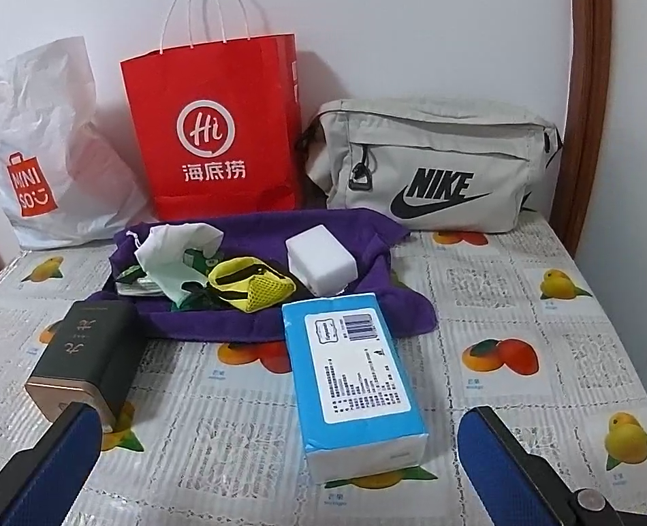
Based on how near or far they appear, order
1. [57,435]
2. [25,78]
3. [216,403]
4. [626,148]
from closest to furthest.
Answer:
[57,435] < [216,403] < [25,78] < [626,148]

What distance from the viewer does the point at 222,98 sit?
1.726ft

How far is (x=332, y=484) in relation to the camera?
29.4 cm

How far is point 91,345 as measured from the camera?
336mm

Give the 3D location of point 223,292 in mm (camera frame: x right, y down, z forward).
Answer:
(-102, 30, 421)

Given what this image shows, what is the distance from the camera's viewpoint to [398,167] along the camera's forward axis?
1.827 ft

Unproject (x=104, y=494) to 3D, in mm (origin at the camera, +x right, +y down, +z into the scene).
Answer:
(-177, 191, 273)

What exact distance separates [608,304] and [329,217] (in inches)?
20.08

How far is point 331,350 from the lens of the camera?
33.5 cm

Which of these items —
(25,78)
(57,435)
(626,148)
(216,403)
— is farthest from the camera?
(626,148)

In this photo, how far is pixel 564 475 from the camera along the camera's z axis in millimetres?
279

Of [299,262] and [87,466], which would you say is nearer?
[87,466]

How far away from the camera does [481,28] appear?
574 mm

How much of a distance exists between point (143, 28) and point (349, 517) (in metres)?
0.725

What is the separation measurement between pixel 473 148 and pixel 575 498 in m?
0.550

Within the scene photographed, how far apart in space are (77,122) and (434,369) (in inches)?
21.81

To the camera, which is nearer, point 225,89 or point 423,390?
point 423,390

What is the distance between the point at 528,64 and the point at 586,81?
0.110 metres

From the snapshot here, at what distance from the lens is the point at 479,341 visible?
16.46 inches

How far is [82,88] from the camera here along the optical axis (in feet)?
1.597

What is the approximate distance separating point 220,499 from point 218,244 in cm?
32.4

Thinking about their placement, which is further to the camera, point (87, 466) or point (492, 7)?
point (492, 7)

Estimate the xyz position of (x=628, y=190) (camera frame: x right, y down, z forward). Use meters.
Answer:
(0.495, -0.122, 0.538)
